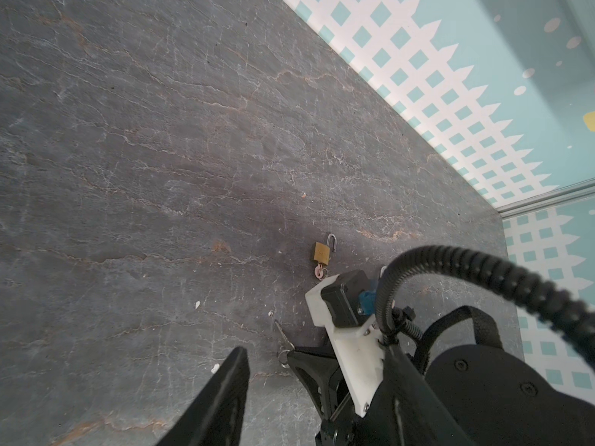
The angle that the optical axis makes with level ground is 54 deg.
